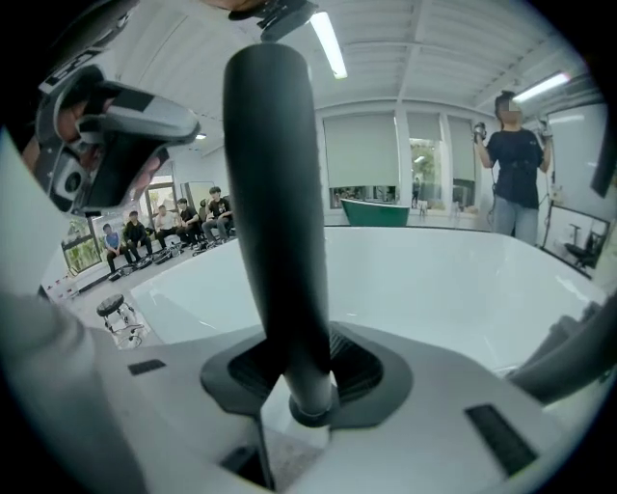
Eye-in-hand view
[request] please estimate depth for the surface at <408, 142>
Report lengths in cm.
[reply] 212.5 cm
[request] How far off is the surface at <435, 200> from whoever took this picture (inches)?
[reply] 93.8 in
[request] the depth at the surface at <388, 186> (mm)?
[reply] 2670 mm
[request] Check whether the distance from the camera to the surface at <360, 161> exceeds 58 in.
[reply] yes
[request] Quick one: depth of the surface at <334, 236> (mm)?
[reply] 655 mm
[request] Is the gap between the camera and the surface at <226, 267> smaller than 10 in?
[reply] no
